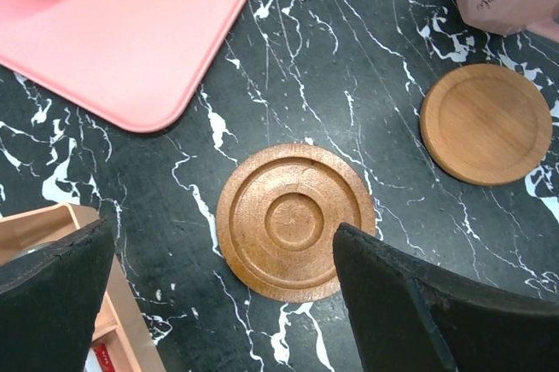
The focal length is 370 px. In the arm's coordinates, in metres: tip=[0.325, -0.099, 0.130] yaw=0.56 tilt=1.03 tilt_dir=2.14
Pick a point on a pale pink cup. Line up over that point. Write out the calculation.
Pale pink cup: at (521, 2)
Spot straight below the gripper: (227, 234)
Error right in the picture ≈ 0.191 m
Error up in the picture ≈ 0.146 m
Picture right, in the arm's axes = (cos(yaw), sin(yaw)) = (cos(0.56), sin(0.56)) = (0.847, 0.531)
Picture up, in the arm's axes = (-sin(yaw), cos(yaw)) = (-0.531, 0.847)
Move = error right * picture right + error up * picture up = 0.191 * (0.847, 0.531) + 0.146 * (-0.531, 0.847) = (0.084, 0.225) m
Goal = tip + move = (0.325, -0.099) + (0.084, 0.225) = (0.409, 0.126) m
Distance to move = sqrt(0.084^2 + 0.225^2) = 0.240 m
Lined up to begin with (within 0.02 m)? 0.240 >= 0.02, so no
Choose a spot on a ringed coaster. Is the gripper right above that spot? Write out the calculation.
Ringed coaster: at (295, 222)
Spot straight below the gripper: (227, 234)
Error right in the picture ≈ 0.048 m
Error up in the picture ≈ 0.009 m
Picture right, in the arm's axes = (cos(yaw), sin(yaw)) = (cos(0.56), sin(0.56)) = (0.847, 0.531)
Picture up, in the arm's axes = (-sin(yaw), cos(yaw)) = (-0.531, 0.847)
Move = error right * picture right + error up * picture up = 0.048 * (0.847, 0.531) + 0.009 * (-0.531, 0.847) = (0.036, 0.033) m
Goal = tip + move = (0.325, -0.099) + (0.036, 0.033) = (0.361, -0.066) m
Distance to move = sqrt(0.036^2 + 0.033^2) = 0.049 m
Lined up (within 0.02 m)? 0.049 >= 0.02, so no
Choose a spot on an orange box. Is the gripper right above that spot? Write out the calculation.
Orange box: at (1, 241)
Spot straight below the gripper: (227, 234)
Error right in the picture ≈ -0.141 m
Error up in the picture ≈ -0.005 m
Picture right, in the arm's axes = (cos(yaw), sin(yaw)) = (cos(0.56), sin(0.56)) = (0.847, 0.531)
Picture up, in the arm's axes = (-sin(yaw), cos(yaw)) = (-0.531, 0.847)
Move = error right * picture right + error up * picture up = -0.141 * (0.847, 0.531) + (-0.005) * (-0.531, 0.847) = (-0.117, -0.079) m
Goal = tip + move = (0.325, -0.099) + (-0.117, -0.079) = (0.208, -0.178) m
Distance to move = sqrt((-0.117)^2 + (-0.079)^2) = 0.141 m
Lined up (within 0.02 m)? 0.141 >= 0.02, so no
